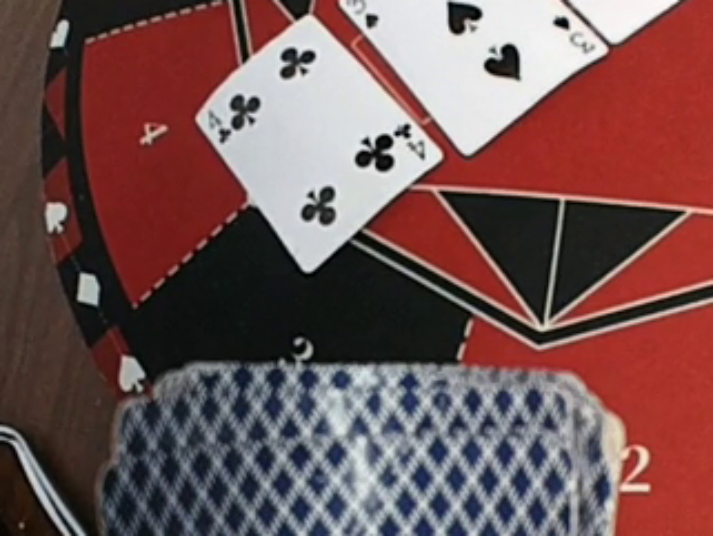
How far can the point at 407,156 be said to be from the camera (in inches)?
9.81

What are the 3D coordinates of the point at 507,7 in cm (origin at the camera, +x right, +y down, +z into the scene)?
(5.2, -9.1, 24.5)

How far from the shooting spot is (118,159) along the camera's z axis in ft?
0.981

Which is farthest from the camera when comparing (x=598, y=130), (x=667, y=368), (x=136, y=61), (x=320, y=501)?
(x=136, y=61)

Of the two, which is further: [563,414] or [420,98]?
[420,98]

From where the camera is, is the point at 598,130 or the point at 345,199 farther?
the point at 345,199

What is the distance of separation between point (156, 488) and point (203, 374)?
1.1 cm

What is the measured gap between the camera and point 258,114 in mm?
273

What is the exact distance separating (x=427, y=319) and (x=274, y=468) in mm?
176

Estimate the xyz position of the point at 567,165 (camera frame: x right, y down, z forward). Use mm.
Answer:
(67, -33, 231)

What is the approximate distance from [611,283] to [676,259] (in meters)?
0.021

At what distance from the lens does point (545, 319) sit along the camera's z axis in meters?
0.223

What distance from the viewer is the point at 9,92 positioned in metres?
0.341

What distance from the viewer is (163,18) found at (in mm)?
307

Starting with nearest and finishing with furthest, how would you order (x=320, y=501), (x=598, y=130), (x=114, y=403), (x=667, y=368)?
(x=320, y=501) → (x=667, y=368) → (x=598, y=130) → (x=114, y=403)

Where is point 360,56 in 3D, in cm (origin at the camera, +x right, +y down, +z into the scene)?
(0.2, -7.7, 26.6)

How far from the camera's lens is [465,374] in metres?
0.066

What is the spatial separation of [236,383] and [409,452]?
0.055 ft

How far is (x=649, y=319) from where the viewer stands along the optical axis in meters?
0.212

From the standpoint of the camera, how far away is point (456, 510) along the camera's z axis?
2.52 inches

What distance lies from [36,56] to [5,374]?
155mm

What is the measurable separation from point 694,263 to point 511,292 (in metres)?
0.057
